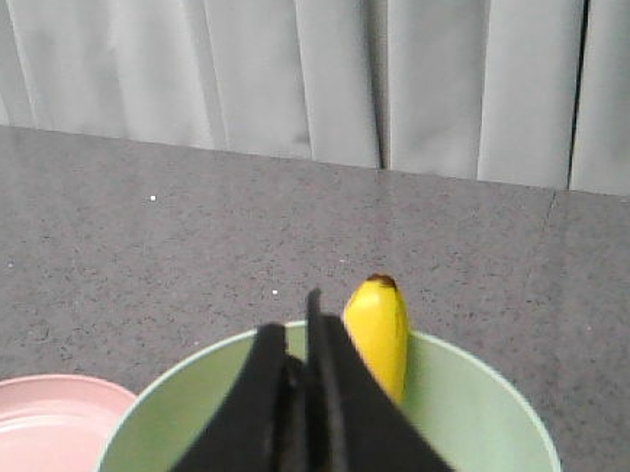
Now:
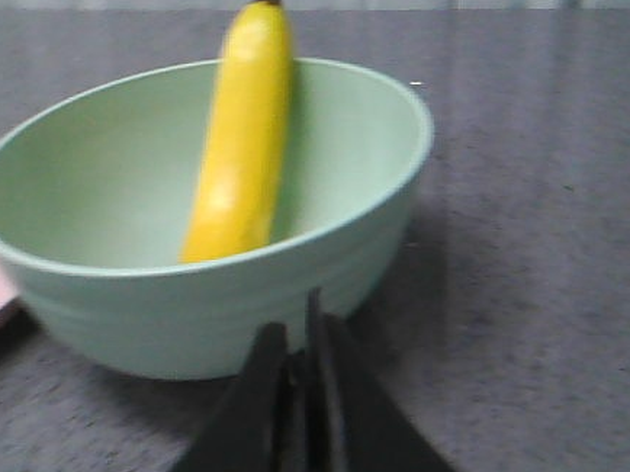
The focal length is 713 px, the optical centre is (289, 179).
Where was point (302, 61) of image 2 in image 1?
[417, 336]
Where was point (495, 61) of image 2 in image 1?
[616, 272]
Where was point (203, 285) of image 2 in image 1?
out of view
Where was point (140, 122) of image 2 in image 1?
hidden
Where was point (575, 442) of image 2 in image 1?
out of view
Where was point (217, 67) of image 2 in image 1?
hidden
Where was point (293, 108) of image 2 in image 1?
[407, 382]
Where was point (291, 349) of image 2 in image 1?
on the gripper
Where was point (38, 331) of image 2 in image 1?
out of view
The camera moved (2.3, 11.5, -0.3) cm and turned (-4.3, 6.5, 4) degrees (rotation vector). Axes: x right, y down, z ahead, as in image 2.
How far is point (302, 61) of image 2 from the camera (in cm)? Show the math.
Same point in image 1: (417, 336)
Lens distortion: small
With the camera's turn undone = (417, 336) rotated by (4.3, -6.5, -4) degrees = (342, 273)
Shift in y = 273 - 61 = 212 px
Pixels from centre = 273 - 179 = 94 px
Depth = (focal length × move down - pixels from centre × move ahead) / shift = (713 × 11.5 - 94 × (-0.3)) / 212 = (8199.5 - (-28.2)) / 212 = 8227.7 / 212 = 38.8 cm
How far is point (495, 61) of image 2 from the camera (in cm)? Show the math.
Same point in image 1: (616, 272)
Lens distortion: small
With the camera's turn undone = (616, 272) rotated by (4.3, -6.5, -4) degrees = (525, 196)
Shift in y = 196 - 61 = 135 px
Pixels from centre = 196 - 179 = 17 px
Depth = (focal length × move down - pixels from centre × move ahead) / shift = (713 × 11.5 - 17 × (-0.3)) / 135 = (8199.5 - (-5.1)) / 135 = 8204.6 / 135 = 60.8 cm
